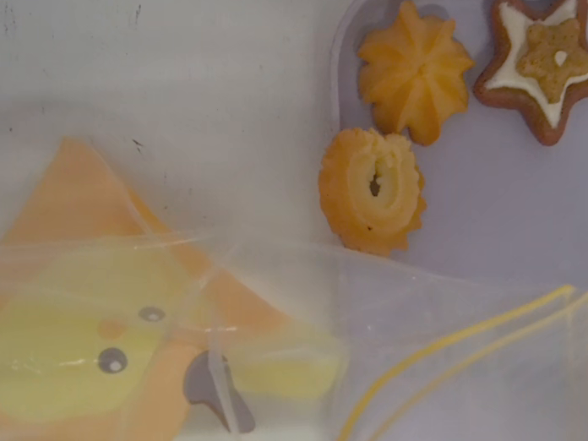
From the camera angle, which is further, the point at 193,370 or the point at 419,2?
the point at 419,2

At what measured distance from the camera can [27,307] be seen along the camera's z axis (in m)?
0.19

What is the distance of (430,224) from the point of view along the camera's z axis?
0.701 feet

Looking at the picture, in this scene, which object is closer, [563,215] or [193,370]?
[193,370]

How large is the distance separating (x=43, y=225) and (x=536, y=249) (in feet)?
0.60

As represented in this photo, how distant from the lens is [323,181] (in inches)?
7.93

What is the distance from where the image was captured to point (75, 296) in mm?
194

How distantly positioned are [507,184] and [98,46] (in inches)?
6.31

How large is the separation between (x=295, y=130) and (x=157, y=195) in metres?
0.06

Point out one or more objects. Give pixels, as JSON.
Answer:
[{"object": "clear resealable bag", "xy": [454, 368]}]

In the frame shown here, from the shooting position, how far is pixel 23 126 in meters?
0.21

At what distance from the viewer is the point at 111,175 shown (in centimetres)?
20.2

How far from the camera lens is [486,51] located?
21.8 centimetres

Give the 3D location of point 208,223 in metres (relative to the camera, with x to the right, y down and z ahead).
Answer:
(-0.031, 0.002, 0.208)

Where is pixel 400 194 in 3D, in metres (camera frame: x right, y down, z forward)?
(0.038, -0.008, 0.201)

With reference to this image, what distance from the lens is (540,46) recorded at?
20.5 cm

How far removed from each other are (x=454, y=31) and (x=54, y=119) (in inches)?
5.97
